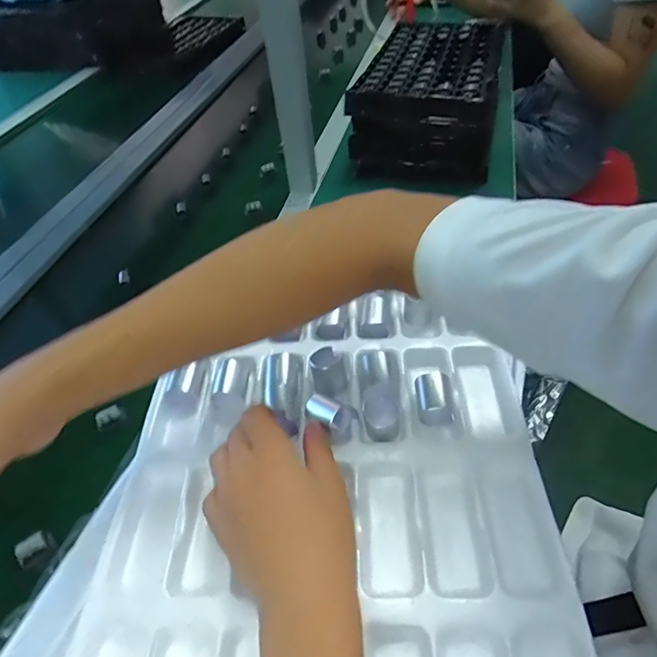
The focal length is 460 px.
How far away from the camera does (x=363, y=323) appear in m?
0.439

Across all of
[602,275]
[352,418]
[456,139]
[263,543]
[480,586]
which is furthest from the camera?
[456,139]

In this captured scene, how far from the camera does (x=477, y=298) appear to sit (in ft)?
0.845

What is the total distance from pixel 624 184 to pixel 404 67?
0.568 m

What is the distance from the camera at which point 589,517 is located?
1.565ft

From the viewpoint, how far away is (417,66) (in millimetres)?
753

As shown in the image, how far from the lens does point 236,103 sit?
1.212 metres

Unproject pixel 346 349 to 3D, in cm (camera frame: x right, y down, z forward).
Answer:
(1.7, 2.0, 42.7)

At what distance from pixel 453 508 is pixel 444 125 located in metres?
0.520

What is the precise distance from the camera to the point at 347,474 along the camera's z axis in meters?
0.347

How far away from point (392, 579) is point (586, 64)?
1.041 meters

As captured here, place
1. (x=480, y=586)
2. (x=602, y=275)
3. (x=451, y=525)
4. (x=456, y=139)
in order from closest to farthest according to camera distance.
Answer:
1. (x=602, y=275)
2. (x=480, y=586)
3. (x=451, y=525)
4. (x=456, y=139)

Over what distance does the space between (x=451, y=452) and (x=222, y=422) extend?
0.197 m

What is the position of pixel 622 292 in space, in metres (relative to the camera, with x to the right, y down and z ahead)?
(0.136, -0.017, 0.211)

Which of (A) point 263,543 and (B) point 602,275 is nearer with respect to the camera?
(B) point 602,275

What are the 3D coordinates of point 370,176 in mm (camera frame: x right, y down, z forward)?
(66, -236, 707)

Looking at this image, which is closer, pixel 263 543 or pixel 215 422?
pixel 263 543

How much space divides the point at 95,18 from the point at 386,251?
50.66 inches

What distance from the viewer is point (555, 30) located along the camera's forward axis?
866 millimetres

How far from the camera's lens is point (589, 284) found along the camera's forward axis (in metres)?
0.217

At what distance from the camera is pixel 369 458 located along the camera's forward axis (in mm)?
355

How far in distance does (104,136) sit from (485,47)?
1122 mm

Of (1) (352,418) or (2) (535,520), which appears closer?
(2) (535,520)
